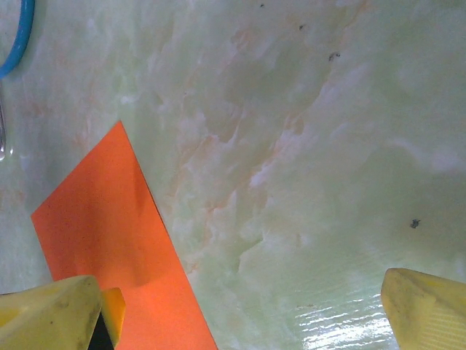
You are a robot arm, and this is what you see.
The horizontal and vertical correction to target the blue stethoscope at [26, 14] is 17.6 cm left and 9.5 cm up.
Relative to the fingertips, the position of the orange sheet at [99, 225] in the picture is higher.
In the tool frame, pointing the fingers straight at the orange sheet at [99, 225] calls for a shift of 11.2 cm left and 6.0 cm down.
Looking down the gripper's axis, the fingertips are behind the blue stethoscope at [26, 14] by 20.1 cm.
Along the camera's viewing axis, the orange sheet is 22.8 cm out.
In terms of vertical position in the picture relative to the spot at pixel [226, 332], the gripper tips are further up.
